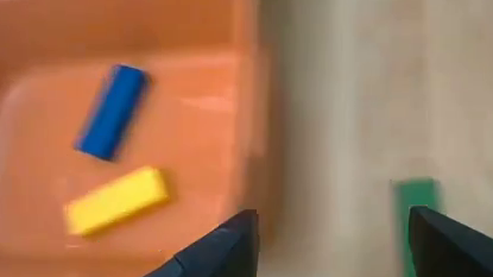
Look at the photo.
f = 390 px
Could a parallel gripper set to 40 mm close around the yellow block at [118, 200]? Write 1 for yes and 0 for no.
1
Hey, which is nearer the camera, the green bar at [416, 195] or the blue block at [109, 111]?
That would be the green bar.
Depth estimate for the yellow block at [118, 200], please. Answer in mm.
About 262 mm from the camera.
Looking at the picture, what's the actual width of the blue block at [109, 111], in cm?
2.7 cm
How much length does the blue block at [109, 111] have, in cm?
Around 7.0 cm, longest side.
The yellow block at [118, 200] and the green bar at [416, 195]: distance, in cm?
roughly 19.6 cm
